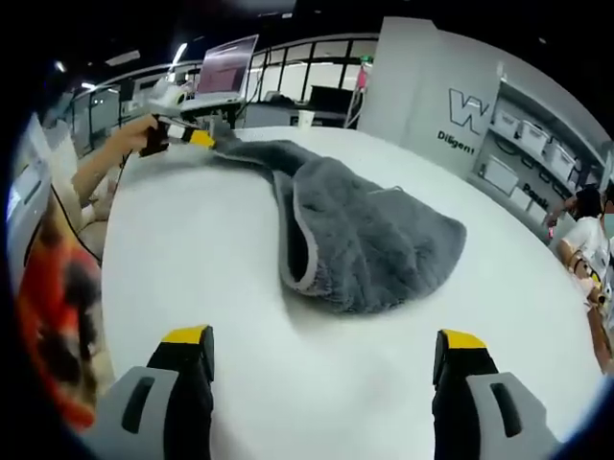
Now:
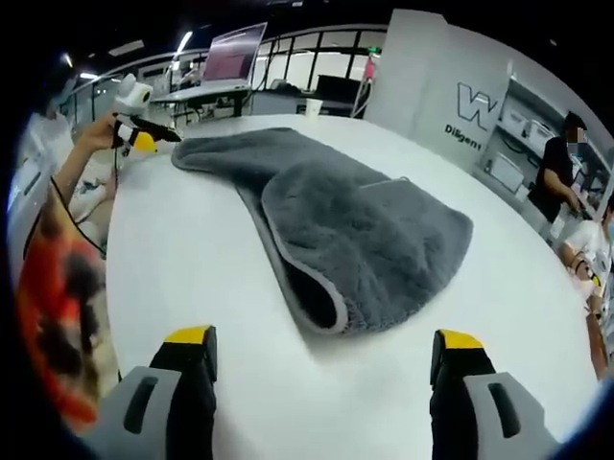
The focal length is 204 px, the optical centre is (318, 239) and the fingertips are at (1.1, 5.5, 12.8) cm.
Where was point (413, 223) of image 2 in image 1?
[406, 230]
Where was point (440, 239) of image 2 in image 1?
[433, 245]
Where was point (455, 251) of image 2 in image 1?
[448, 256]
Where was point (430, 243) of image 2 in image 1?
[421, 251]
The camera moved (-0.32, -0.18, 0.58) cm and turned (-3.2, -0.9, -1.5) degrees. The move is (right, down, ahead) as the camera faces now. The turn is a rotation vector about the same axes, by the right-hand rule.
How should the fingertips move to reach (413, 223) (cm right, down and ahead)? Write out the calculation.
Match in image 1: (406, 230)
Lens distortion: small
With the camera's turn undone = (406, 230) rotated by (3.2, 0.9, 1.5) degrees = (411, 221)
Shift in x = 411 - 413 = -2 px, too small to triangulate
Depth: about 25.6 cm
Right of the camera: about 13.1 cm
Down from the camera: about -2.2 cm
Offset = (right, down, depth) - fingertips = (13.1, -2.2, 25.6) - (1.1, 5.5, 12.8) = (12.0, -7.7, 12.8) cm
Would closing now pinch that exact spot? no
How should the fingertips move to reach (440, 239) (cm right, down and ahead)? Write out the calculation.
Match in image 1: (433, 245)
Lens distortion: too large to triangulate
Depth: about 24.3 cm
Right of the camera: about 16.8 cm
Down from the camera: about -0.1 cm
Offset = (right, down, depth) - fingertips = (16.8, -0.1, 24.3) - (1.1, 5.5, 12.8) = (15.7, -5.6, 11.5) cm
Would closing now pinch that exact spot? no
